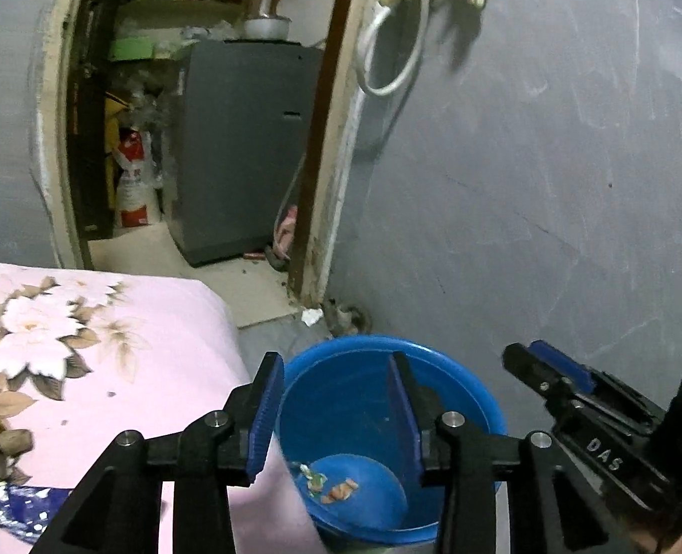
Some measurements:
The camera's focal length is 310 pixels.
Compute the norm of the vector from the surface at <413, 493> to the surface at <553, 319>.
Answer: 42.3 cm
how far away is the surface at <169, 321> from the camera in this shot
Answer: 24.8 cm
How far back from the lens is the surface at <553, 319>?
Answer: 50.8 cm
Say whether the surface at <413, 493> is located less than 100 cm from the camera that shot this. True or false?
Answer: true
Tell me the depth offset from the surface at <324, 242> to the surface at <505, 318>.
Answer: -33.1 cm
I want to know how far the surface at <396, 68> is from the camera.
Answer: 66.6 cm
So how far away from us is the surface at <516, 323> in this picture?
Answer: 58.5 cm
